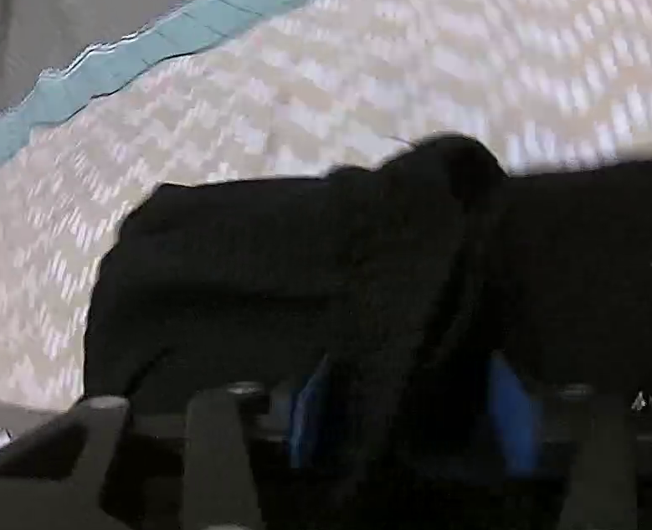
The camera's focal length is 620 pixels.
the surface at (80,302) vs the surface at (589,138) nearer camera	The surface at (589,138).
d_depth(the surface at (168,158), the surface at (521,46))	11.4 centimeters.
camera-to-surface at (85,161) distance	43.5 centimeters.
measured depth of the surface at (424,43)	29.2 centimeters.
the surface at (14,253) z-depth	42.9 centimeters.
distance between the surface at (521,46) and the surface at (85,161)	32.2 centimeters.
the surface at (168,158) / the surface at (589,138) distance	24.9 centimeters.
